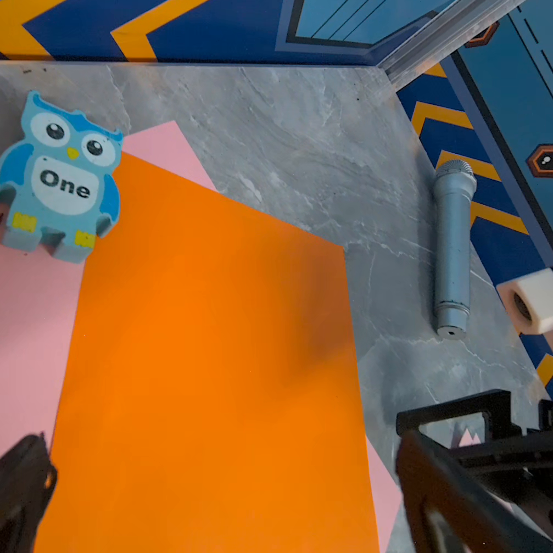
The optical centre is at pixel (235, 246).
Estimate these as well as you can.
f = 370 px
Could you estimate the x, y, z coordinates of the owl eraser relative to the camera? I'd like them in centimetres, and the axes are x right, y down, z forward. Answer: (-7.8, -2.8, 16.7)
